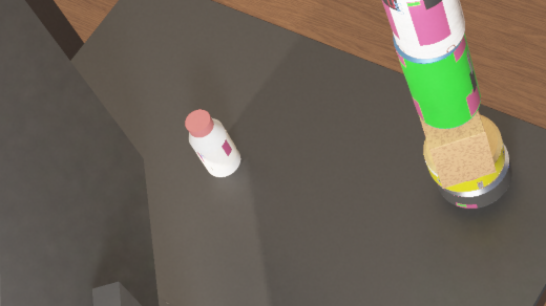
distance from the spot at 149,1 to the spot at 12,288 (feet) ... 2.5
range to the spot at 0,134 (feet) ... 3.1
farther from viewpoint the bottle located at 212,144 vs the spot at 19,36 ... bottle located at 212,144
